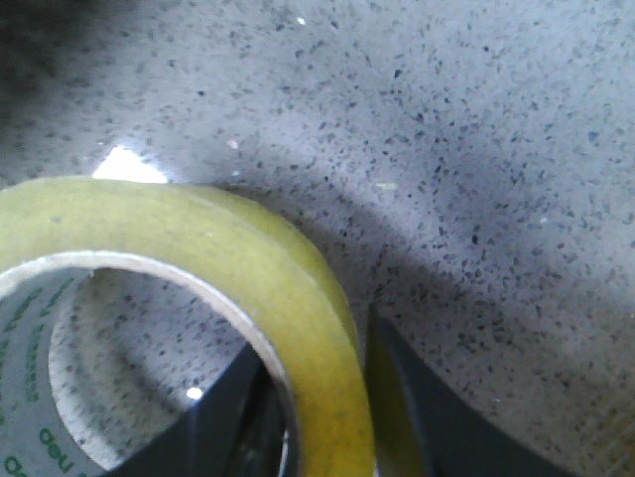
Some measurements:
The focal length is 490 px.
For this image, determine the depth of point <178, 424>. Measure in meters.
0.07m
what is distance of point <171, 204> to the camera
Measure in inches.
4in
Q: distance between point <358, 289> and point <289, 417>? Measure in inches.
3in
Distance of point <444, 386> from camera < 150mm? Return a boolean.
true
